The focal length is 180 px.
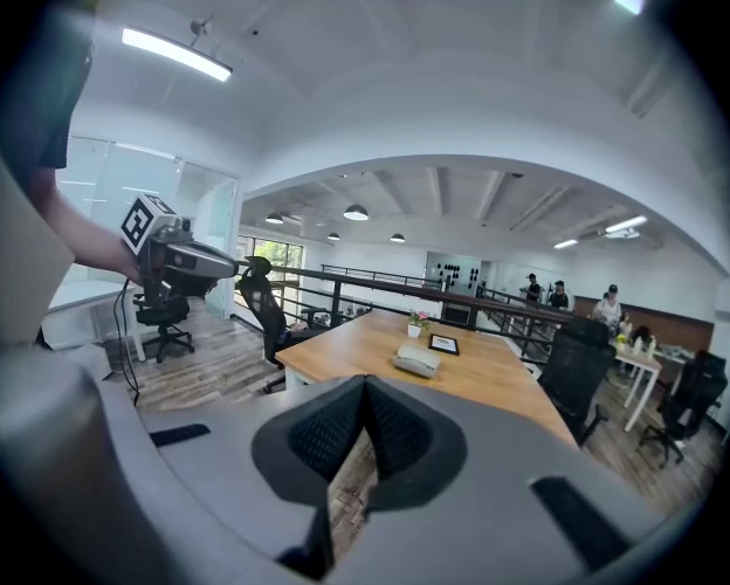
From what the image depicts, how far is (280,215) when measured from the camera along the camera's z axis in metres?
4.739

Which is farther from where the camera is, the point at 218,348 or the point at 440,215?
the point at 440,215

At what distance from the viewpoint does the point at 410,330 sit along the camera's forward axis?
3.082ft

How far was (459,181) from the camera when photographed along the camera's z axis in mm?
3720

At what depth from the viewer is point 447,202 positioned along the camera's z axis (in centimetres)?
505.1

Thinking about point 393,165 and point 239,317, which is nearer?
point 393,165

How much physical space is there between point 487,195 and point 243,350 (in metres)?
5.983

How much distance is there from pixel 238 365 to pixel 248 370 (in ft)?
0.504

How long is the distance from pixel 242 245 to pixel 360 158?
19.054 ft

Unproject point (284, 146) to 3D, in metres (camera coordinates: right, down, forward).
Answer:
(-1.173, -2.136, 2.031)

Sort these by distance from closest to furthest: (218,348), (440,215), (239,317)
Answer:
(218,348) → (239,317) → (440,215)

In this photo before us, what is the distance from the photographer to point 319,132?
1.739 m

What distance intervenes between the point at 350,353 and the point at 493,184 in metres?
4.753

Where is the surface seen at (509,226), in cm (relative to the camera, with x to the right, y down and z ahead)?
(502.9, -230.8, 495.1)

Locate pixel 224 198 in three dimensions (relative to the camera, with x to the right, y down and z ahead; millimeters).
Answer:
(-2419, -1620, 2353)

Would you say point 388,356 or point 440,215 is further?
point 440,215

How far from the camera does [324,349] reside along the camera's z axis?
2.245ft

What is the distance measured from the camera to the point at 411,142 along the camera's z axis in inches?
50.31

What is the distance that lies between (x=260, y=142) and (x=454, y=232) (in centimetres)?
627.4

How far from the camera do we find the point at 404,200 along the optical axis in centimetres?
535.3

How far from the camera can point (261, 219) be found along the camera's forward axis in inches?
212.40

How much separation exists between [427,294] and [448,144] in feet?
4.230

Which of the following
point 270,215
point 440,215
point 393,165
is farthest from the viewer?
point 440,215
